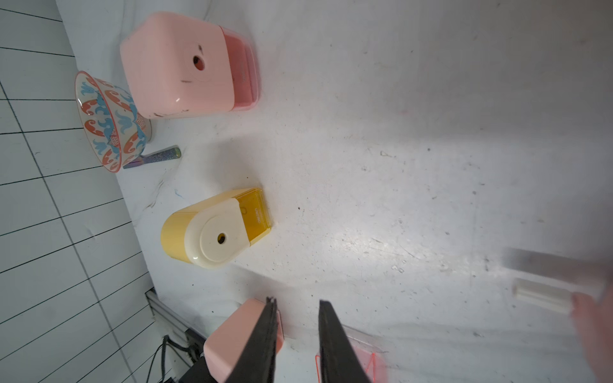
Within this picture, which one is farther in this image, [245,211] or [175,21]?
[245,211]

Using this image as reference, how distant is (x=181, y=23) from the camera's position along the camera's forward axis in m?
0.13

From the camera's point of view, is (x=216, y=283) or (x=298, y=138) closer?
(x=298, y=138)

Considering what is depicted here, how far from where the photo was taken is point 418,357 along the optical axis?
0.587 feet

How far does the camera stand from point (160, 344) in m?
0.62

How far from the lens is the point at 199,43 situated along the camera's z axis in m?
0.14

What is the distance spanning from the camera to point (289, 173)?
0.649 ft

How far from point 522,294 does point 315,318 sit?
174mm

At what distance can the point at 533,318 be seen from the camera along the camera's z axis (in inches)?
5.03

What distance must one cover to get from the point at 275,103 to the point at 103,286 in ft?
2.02

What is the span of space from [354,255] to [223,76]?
0.17 metres

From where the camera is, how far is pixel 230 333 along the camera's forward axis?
0.24m

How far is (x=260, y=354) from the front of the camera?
0.216 ft

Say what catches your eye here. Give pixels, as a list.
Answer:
- patterned bowl (106, 123)

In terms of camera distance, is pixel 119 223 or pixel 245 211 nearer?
pixel 245 211

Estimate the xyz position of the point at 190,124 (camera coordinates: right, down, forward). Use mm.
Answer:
(-132, -76, 262)

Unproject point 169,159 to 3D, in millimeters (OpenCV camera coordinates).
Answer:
(-187, -43, 309)

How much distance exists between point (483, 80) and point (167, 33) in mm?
178
